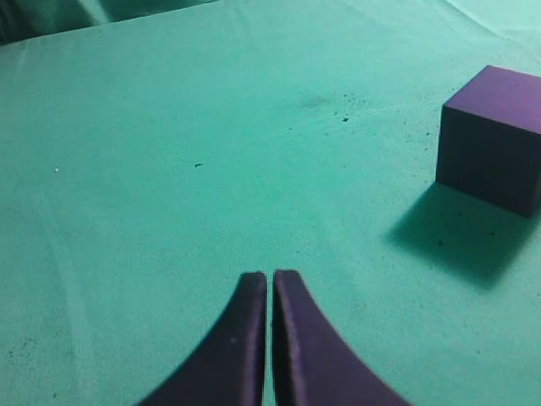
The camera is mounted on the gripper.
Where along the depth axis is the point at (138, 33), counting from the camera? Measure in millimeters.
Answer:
599mm
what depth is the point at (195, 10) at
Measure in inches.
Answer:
24.8in
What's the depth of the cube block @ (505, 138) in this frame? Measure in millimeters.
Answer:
271mm
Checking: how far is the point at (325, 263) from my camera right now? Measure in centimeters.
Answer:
29.0cm
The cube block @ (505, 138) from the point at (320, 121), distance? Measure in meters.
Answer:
0.159m
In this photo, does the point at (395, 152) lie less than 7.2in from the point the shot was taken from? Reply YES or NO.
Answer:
NO
